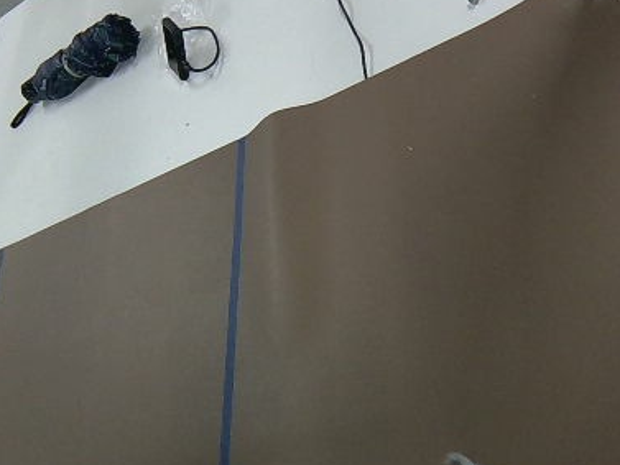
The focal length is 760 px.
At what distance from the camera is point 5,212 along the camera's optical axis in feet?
4.147

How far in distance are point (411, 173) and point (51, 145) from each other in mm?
806

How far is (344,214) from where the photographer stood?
2.130 feet

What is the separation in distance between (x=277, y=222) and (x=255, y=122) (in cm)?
29.0

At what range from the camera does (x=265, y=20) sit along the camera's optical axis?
1.029 meters

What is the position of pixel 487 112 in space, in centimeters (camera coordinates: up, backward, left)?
(9.5, -59.5, -14.0)

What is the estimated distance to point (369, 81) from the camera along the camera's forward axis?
0.696m

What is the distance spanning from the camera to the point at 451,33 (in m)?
0.806

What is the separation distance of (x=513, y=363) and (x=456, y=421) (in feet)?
0.183

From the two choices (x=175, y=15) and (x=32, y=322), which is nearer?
(x=32, y=322)

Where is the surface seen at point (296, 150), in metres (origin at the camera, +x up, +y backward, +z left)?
(0.076, -0.720, 0.012)

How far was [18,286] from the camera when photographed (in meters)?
0.935

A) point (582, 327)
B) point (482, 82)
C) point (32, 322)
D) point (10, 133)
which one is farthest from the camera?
point (10, 133)

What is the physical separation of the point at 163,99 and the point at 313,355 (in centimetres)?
61.1

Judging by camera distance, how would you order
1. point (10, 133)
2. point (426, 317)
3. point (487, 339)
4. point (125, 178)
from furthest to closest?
point (10, 133) → point (125, 178) → point (426, 317) → point (487, 339)

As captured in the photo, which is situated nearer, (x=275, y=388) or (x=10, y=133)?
(x=275, y=388)

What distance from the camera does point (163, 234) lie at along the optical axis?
79.7cm

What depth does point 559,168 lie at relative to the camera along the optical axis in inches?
20.98

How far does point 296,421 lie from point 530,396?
0.195 m

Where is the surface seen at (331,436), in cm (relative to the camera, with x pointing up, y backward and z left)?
(-15.3, -56.5, -1.6)

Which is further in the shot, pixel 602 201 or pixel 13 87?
pixel 13 87

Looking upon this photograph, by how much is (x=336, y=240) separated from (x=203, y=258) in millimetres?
160

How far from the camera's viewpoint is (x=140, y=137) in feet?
3.626
